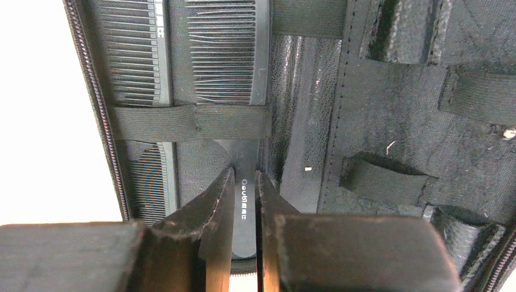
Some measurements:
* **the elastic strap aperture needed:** 1.8 centimeters
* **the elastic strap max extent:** 8.0 centimeters
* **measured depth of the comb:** 12.0 centimeters
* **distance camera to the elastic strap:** 13.1 centimeters
